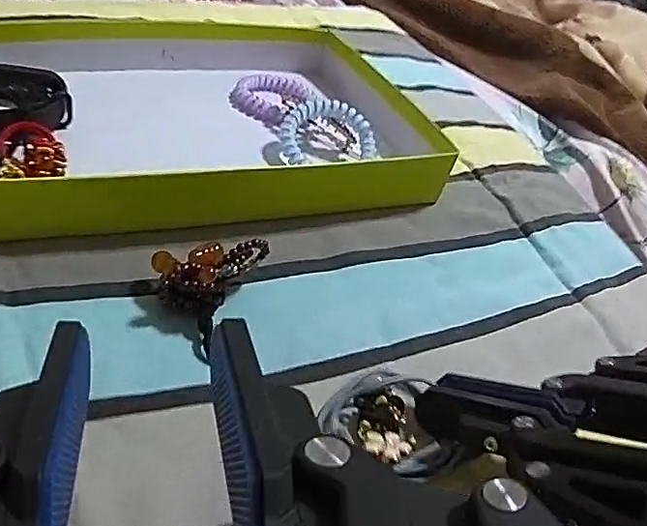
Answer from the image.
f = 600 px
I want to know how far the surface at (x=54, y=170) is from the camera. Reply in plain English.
Approximately 0.232 meters.
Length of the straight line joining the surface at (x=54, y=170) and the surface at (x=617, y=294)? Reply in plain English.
Looks like 0.316 meters.
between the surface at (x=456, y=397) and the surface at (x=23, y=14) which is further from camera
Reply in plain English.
The surface at (x=23, y=14), it's more distant.
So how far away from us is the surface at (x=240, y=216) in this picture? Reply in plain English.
0.263 meters or so.
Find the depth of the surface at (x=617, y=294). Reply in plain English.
About 0.329 meters.
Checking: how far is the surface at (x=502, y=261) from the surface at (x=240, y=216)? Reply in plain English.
It comes to 0.146 meters.
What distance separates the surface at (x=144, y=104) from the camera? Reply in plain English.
It's 0.314 meters away.
